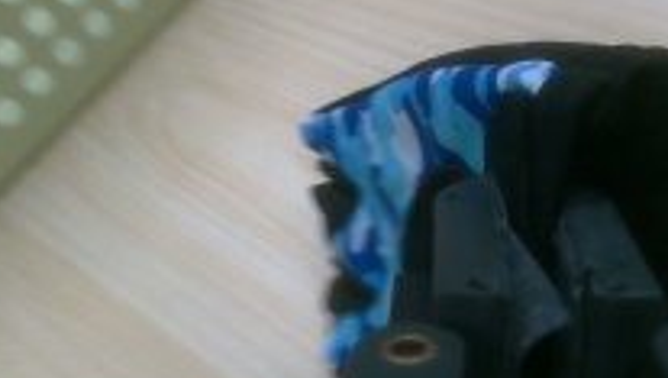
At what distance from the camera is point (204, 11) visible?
11.59 inches

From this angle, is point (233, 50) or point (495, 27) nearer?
point (495, 27)

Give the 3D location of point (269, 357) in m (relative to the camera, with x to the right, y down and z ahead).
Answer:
(-0.017, 0.048, 0.205)

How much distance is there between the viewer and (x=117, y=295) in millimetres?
235

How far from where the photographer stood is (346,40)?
260 millimetres

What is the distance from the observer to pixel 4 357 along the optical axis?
0.237 m

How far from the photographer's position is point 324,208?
223 millimetres

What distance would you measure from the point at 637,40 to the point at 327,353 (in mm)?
139

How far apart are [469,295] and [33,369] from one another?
0.193 m

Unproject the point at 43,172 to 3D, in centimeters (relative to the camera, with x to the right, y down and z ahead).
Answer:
(-10.4, -0.6, 27.5)

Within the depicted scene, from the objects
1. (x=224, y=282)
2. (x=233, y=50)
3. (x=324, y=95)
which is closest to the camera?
(x=224, y=282)

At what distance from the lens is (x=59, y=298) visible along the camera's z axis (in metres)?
0.242

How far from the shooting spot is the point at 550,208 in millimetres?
94

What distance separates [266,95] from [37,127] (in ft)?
0.280

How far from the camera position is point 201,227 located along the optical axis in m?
0.237

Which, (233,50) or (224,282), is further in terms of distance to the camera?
(233,50)

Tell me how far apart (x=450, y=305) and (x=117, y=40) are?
241 mm

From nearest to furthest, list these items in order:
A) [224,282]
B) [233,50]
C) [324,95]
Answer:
[224,282] < [324,95] < [233,50]

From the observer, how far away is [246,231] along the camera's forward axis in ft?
0.756

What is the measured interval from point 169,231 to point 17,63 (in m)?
0.081

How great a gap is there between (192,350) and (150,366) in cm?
1.3

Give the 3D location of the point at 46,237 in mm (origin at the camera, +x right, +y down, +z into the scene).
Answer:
(-96, 17, 258)
